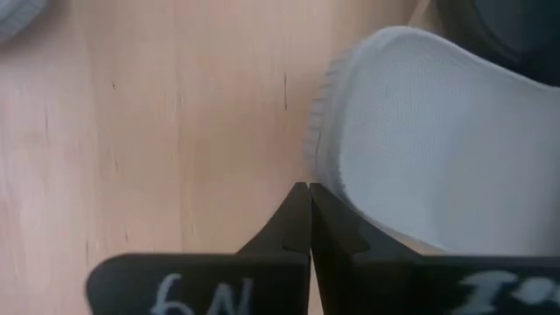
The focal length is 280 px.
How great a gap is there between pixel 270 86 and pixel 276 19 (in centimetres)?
4.0

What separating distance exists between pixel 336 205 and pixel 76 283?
18.6 cm

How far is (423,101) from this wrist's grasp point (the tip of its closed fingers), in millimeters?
78

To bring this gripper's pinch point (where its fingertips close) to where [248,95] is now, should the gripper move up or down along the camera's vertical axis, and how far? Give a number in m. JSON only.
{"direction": "up", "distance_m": 0.057}

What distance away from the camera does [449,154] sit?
154 millimetres

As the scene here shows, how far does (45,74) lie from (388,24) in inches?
8.22

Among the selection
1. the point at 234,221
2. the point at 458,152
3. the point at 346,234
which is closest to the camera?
the point at 346,234

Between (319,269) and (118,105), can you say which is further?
(118,105)

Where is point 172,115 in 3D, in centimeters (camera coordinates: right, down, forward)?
(-6.5, -2.6, 17.3)

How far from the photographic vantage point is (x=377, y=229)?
7.1cm

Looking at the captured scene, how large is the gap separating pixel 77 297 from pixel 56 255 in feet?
0.10

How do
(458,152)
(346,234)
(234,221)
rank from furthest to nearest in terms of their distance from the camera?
(234,221)
(458,152)
(346,234)

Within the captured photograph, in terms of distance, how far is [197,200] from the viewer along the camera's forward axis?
18.3cm

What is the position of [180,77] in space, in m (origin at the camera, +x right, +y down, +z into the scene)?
(-0.060, -0.048, 0.171)

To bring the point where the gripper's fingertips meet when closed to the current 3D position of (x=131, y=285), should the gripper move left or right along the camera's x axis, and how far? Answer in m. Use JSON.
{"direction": "left", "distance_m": 0.028}

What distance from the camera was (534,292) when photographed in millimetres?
35

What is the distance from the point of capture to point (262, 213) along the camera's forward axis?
190 mm

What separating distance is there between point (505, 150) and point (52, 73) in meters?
0.27

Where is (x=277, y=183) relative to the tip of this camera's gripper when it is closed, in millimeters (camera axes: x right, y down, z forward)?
(-12, -2, 79)

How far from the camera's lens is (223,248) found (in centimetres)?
19.0

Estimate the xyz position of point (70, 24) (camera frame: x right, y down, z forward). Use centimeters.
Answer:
(-11.8, -7.5, 15.9)

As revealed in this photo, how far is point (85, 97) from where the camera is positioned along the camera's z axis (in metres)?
0.17

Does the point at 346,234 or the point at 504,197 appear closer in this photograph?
the point at 346,234

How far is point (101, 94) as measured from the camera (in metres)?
0.17

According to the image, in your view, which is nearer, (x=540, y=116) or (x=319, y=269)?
(x=319, y=269)

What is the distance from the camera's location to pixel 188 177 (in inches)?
7.09

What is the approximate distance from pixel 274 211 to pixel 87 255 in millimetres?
122
